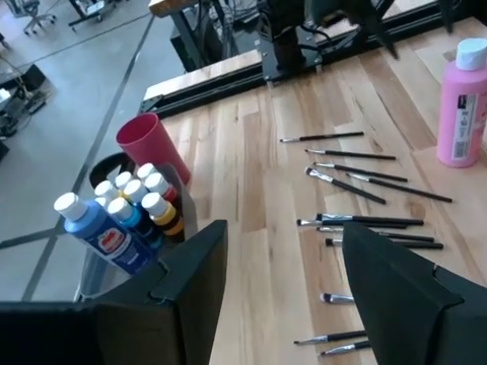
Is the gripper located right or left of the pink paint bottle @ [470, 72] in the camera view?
left
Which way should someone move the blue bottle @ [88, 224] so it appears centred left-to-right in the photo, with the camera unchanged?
right
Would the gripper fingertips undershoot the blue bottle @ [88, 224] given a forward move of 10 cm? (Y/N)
Y
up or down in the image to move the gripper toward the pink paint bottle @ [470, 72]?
up
